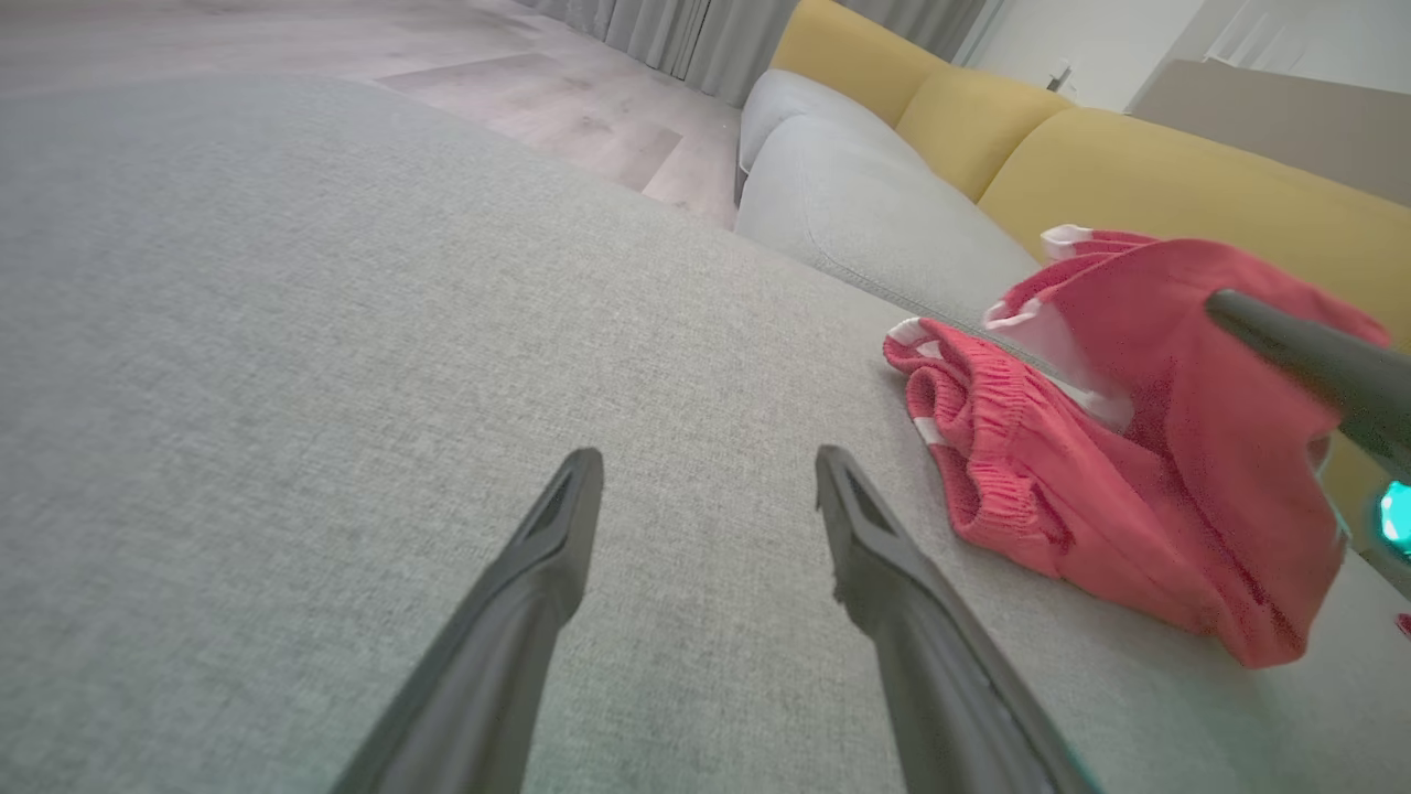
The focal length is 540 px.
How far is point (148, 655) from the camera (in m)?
0.10
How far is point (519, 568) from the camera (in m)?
0.08
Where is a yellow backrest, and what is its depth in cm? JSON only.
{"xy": [972, 114], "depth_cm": 170.5}
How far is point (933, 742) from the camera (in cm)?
6.1
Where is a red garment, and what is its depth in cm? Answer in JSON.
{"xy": [1173, 514], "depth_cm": 20.9}
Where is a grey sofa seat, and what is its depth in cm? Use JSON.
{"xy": [345, 307], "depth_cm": 17.4}
